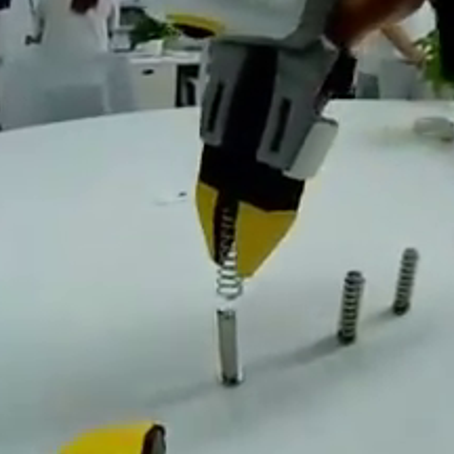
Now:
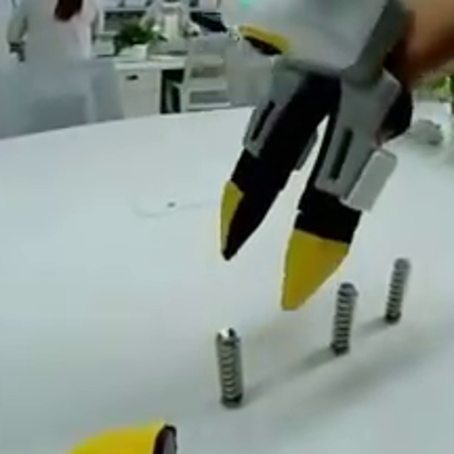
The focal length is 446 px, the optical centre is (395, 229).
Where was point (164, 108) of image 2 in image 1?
[180, 101]
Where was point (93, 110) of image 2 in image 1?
[109, 102]
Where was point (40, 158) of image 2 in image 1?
[52, 147]
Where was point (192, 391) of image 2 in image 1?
[192, 371]
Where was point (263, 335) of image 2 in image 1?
[268, 321]
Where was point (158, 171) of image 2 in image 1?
[170, 160]
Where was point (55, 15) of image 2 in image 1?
[72, 9]
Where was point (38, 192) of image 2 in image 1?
[49, 179]
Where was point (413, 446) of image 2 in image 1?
[416, 437]
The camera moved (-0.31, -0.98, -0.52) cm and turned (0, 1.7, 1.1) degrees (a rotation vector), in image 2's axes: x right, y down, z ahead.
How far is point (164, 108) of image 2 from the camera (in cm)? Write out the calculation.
Same point in image 1: (180, 101)
Lens distortion: too large to triangulate
Depth ≈ 280.5 cm
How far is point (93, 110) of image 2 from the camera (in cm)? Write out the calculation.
Same point in image 1: (109, 102)
Lens distortion: too large to triangulate
Depth ≈ 102.4 cm
